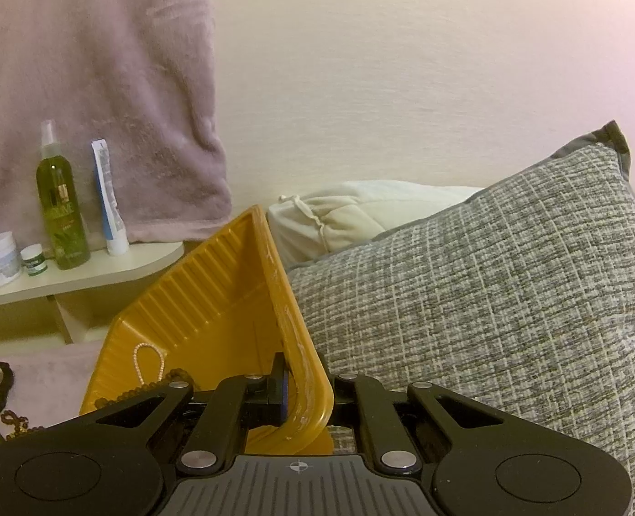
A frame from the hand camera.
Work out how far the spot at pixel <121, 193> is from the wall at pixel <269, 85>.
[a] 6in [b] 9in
[b] 9in
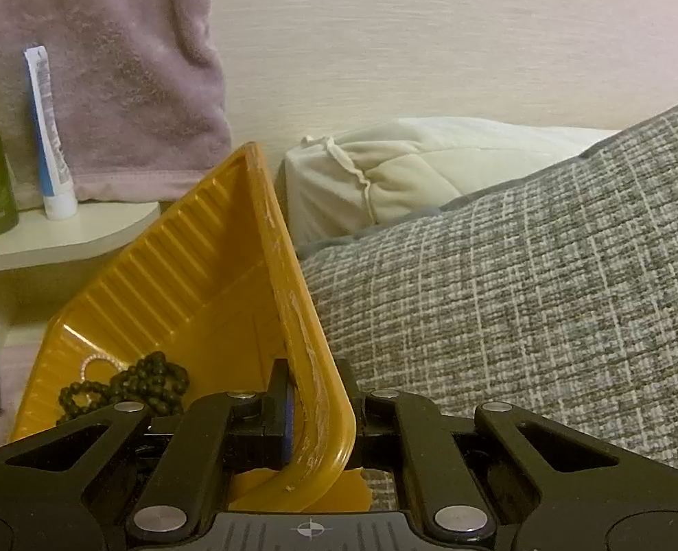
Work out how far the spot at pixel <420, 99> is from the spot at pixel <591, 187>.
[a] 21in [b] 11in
[b] 11in
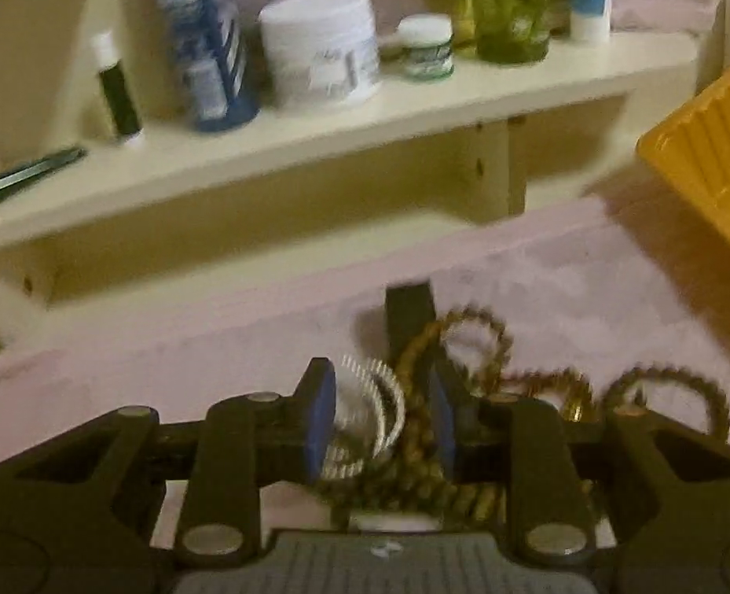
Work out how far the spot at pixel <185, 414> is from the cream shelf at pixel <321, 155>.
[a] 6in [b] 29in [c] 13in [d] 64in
[a] 6in
